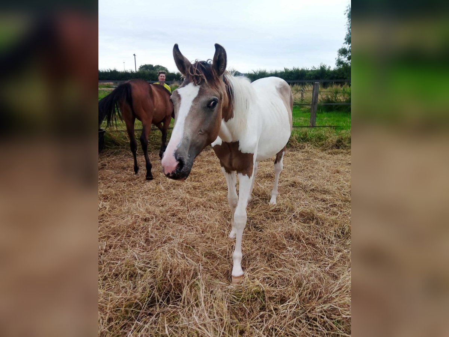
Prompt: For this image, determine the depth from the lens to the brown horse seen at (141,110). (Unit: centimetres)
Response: Depth: 367.2 centimetres.

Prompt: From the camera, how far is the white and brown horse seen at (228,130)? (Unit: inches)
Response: It's 72.4 inches away.

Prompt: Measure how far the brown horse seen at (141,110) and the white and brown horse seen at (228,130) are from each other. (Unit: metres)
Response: About 2.224 metres.

